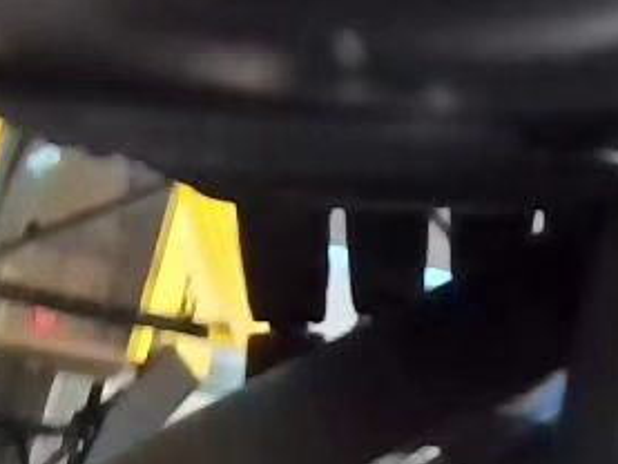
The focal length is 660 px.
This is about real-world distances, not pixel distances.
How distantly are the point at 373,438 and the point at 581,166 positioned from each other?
0.039 meters

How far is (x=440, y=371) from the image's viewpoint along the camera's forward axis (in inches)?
3.08

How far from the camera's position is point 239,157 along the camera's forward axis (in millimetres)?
62

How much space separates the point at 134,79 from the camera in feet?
0.191

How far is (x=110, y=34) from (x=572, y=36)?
33 millimetres

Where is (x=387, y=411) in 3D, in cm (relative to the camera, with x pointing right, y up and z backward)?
(0.9, -2.1, -7.7)

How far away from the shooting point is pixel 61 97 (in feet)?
0.202

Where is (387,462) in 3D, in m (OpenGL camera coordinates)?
(0.008, -0.026, -0.072)

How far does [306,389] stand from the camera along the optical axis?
0.086 m

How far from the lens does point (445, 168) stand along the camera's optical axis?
57 mm

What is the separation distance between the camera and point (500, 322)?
0.080 metres

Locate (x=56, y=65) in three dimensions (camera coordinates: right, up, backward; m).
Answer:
(-0.019, 0.012, -0.059)

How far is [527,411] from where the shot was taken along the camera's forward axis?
72 millimetres

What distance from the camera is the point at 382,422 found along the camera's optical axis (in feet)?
0.250

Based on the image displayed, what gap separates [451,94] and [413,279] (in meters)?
0.071
